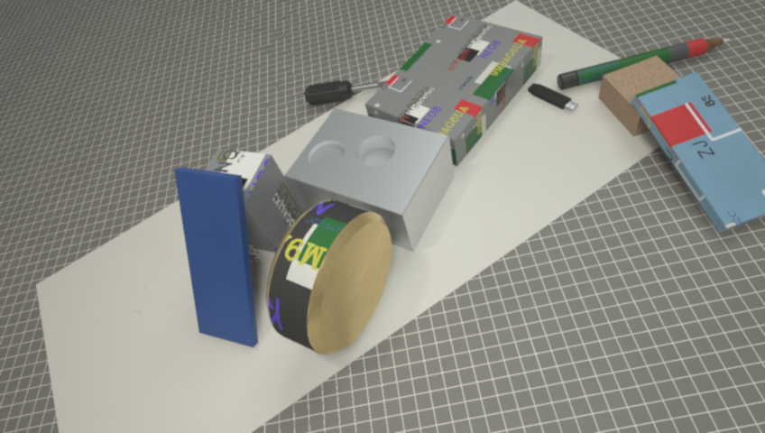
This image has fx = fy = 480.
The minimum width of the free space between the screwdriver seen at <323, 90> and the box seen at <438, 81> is 0.013 m.
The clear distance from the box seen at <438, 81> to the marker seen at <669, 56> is 0.022 m.
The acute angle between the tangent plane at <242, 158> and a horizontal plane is 0 degrees.
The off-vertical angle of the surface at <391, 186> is 90 degrees.
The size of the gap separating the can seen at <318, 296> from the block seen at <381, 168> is 0.008 m.
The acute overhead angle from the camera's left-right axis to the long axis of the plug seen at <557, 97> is 48 degrees.
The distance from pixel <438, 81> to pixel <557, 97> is 0.093 m.
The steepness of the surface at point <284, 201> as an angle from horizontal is 90 degrees.
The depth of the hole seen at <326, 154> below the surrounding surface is 0.004 m.
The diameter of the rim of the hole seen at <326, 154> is 0.026 m.
